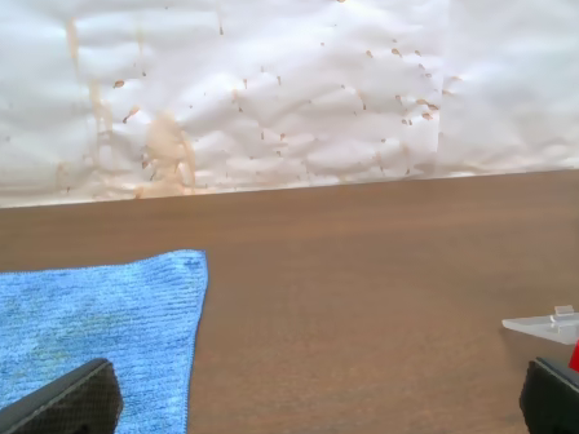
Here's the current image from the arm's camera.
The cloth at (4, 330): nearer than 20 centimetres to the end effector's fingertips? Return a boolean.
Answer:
false
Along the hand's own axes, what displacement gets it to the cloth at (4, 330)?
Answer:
left 27.9 centimetres, then down 16.4 centimetres, then forward 19.5 centimetres
